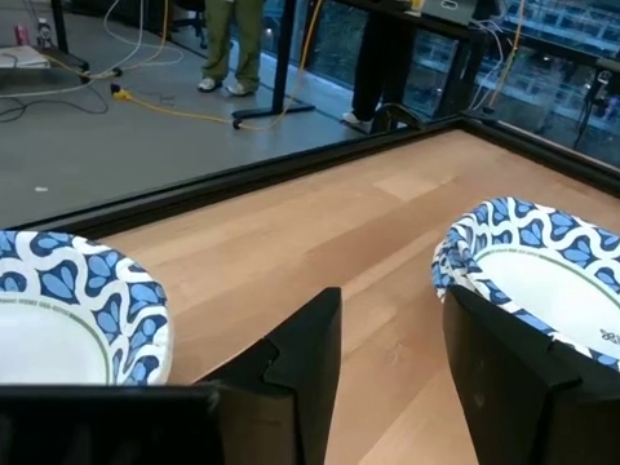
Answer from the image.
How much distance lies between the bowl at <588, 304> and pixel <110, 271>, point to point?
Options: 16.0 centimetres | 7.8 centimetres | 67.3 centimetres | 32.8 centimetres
32.8 centimetres

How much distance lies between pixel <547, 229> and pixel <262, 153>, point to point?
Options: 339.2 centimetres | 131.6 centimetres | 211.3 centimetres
211.3 centimetres

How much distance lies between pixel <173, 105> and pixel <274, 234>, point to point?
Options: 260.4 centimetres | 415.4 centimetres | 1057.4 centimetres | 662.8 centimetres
260.4 centimetres

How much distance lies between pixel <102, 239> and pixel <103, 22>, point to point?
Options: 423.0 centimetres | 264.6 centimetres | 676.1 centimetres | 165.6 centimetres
423.0 centimetres

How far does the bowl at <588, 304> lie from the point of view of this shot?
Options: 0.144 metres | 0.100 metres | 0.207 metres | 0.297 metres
0.297 metres

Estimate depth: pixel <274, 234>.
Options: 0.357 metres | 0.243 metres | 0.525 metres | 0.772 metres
0.357 metres

